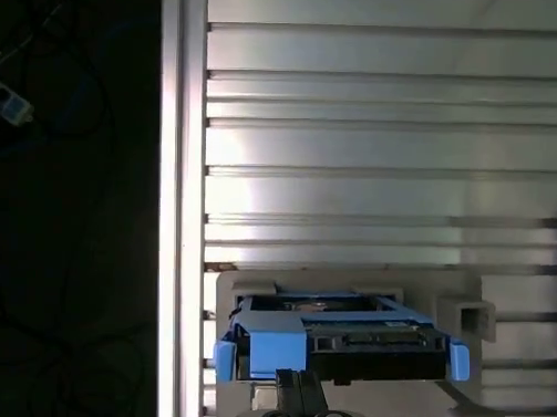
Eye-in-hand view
Operator: For my depth test, please say which of the disk at pixel (363, 340) and the grey holder at pixel (341, 280) is the farther object.
Robot: The farther one is the grey holder.
Operator: Answer this for the image: point (475, 282) closer to the camera than point (80, 201)?
Robot: yes
Operator: distance point (475, 282) and the grey holder at pixel (341, 280)
Robot: 113 millimeters or so.
Operator: Give me the depth of point (387, 412).
Robot: That's 311 millimeters.
